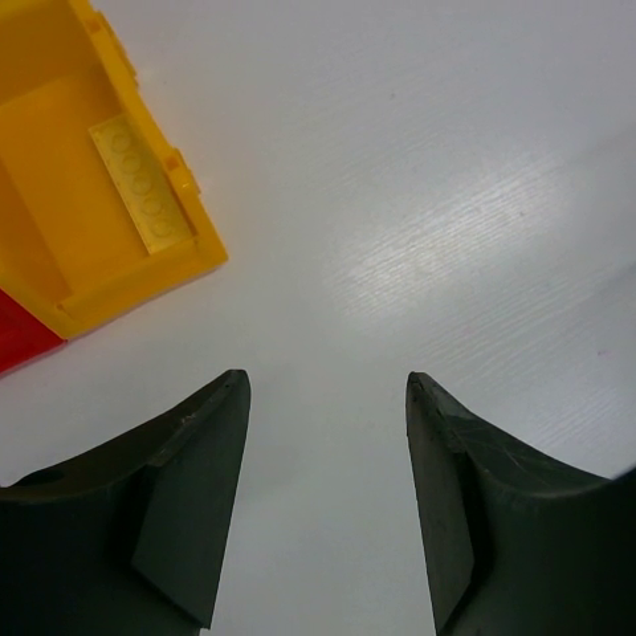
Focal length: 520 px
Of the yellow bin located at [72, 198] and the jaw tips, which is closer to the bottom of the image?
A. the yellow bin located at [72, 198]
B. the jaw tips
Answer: B. the jaw tips
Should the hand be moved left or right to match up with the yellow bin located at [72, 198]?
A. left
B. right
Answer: A. left
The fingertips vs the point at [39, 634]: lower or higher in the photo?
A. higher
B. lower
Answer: A. higher
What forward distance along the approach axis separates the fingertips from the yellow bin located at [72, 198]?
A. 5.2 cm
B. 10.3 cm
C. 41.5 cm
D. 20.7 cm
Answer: D. 20.7 cm
